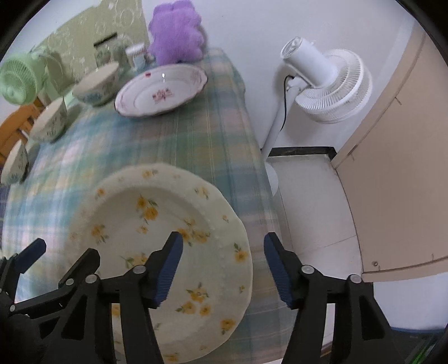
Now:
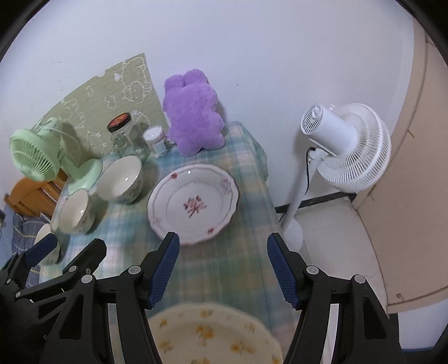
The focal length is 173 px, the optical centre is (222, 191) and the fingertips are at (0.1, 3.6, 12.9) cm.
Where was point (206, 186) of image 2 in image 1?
[177, 81]
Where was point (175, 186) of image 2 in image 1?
[147, 83]
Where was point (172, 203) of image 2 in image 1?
[141, 95]
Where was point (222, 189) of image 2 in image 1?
[192, 81]
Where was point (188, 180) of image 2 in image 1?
[160, 78]
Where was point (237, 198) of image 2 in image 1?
[205, 81]
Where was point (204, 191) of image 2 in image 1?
[174, 85]
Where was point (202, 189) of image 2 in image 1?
[172, 84]
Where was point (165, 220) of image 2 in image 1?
[132, 106]
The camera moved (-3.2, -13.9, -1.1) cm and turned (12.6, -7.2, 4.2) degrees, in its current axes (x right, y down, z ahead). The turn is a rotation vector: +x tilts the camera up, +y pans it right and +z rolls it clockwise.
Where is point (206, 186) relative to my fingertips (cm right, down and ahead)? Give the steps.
Same point in image 1: (177, 81)
Lens distortion: too large to triangulate
Estimated depth ≈ 35.8 cm
Right of the camera ≈ -3.5 cm
Down from the camera ≈ -1.2 cm
Offset = (right, down, depth) − fingertips = (-3.5, -1.2, 35.8) − (0.1, 3.6, 12.9) = (-3.6, -4.8, 22.9) cm
Between the fingers? no
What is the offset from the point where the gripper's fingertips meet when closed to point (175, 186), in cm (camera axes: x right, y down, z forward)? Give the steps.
Same point in image 1: (147, 83)
Lens distortion: too large to triangulate
Estimated depth ≈ 36.1 cm
Right of the camera ≈ -10.2 cm
Down from the camera ≈ -1.2 cm
Offset = (right, down, depth) − fingertips = (-10.2, -1.2, 36.1) − (0.1, 3.6, 12.9) = (-10.3, -4.8, 23.2) cm
Between the fingers? no
